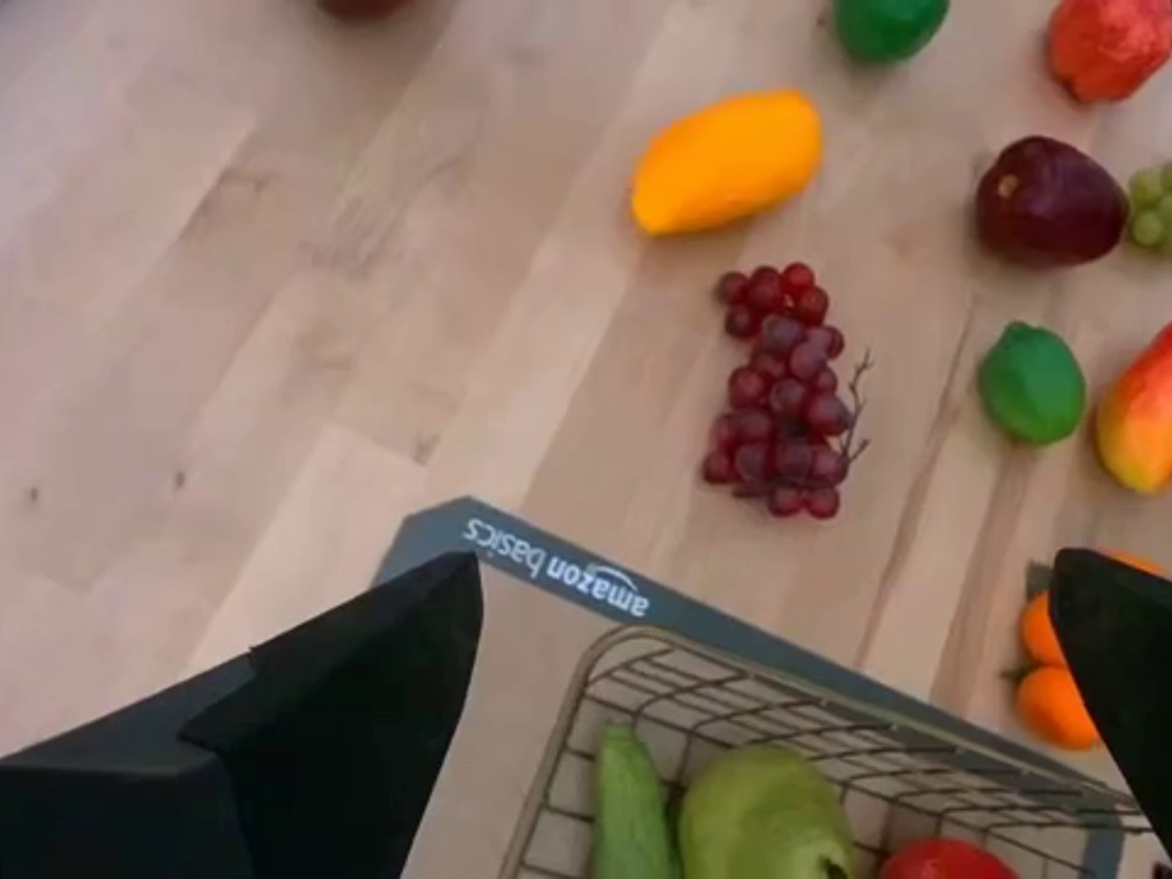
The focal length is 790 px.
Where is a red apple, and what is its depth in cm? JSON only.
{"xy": [1053, 206], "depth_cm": 43.2}
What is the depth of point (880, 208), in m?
0.46
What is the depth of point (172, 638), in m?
0.32
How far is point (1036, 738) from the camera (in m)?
0.43
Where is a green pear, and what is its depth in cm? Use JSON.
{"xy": [765, 821], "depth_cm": 32.1}
